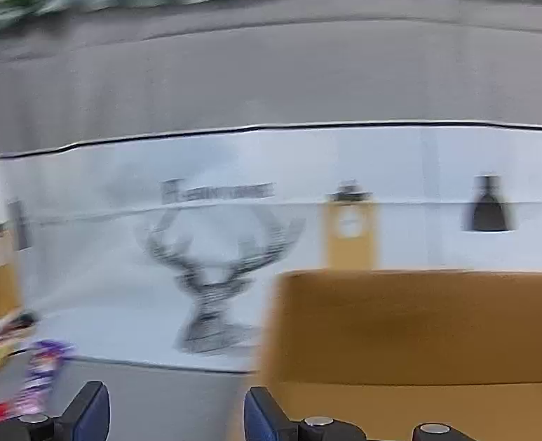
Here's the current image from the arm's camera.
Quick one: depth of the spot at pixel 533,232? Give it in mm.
around 569 mm
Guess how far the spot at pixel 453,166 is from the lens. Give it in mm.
around 593 mm
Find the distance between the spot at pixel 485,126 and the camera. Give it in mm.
around 590 mm
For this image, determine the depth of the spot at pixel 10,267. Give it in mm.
around 570 mm
